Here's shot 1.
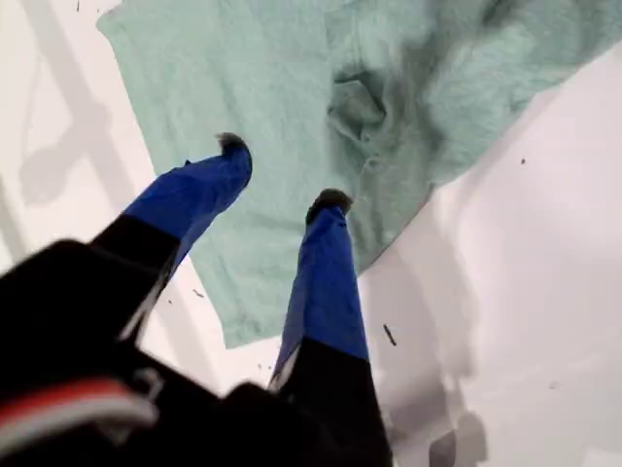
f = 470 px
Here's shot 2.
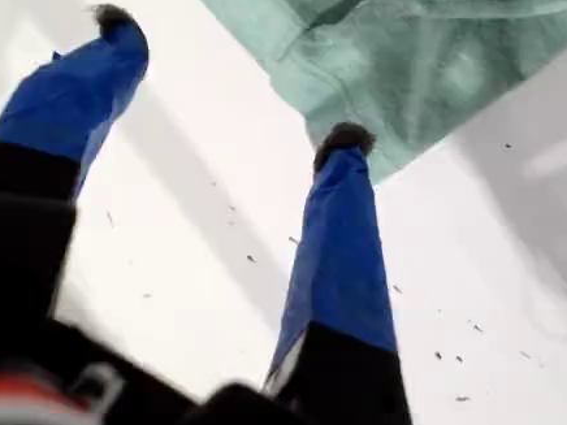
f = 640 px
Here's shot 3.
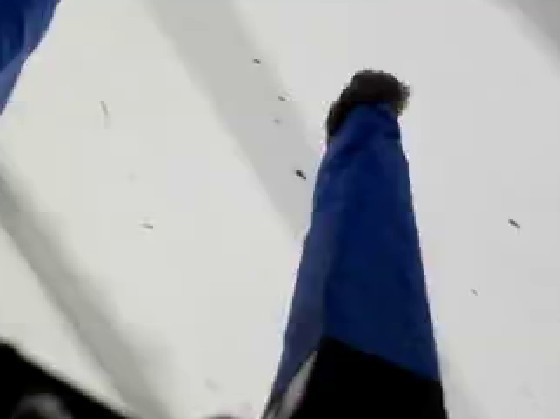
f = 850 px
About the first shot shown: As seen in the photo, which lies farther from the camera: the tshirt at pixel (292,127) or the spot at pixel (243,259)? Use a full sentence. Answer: From the camera's viewpoint, the farther of the tshirt at pixel (292,127) and the spot at pixel (243,259) is the spot at pixel (243,259).
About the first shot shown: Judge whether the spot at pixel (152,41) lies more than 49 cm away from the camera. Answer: Nope
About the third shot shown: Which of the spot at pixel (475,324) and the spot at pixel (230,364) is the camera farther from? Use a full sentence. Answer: Between the spot at pixel (475,324) and the spot at pixel (230,364), the object deeper in the scene is the spot at pixel (230,364).
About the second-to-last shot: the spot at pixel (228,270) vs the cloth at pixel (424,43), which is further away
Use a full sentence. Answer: Between the cloth at pixel (424,43) and the spot at pixel (228,270), the one that lies farther from the camera is the spot at pixel (228,270).
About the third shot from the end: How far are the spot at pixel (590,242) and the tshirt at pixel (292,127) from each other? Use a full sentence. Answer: distance from the spot at pixel (590,242) to the tshirt at pixel (292,127) is roughly 19.2 cm
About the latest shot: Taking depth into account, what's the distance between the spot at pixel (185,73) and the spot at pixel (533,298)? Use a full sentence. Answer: Going straight from the spot at pixel (185,73) to the spot at pixel (533,298) covers 12.7 cm.
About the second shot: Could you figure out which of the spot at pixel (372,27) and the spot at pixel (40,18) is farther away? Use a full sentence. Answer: From the camera's viewpoint, the farther of the spot at pixel (372,27) and the spot at pixel (40,18) is the spot at pixel (40,18).
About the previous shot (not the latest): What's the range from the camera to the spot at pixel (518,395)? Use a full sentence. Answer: The distance from the camera to the spot at pixel (518,395) comes out to 27.0 cm.
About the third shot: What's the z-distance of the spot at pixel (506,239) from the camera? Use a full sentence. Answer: The picture puts the spot at pixel (506,239) at a depth of 24.2 cm.
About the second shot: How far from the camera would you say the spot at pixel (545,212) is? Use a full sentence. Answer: The spot at pixel (545,212) appears at a camera distance of 21.0 cm.
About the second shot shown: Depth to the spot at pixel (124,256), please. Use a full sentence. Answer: Looking through the camera, the spot at pixel (124,256) is about 34.1 cm away.
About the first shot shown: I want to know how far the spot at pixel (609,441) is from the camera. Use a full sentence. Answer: The spot at pixel (609,441) lies at roughly 30.4 cm from the camera.
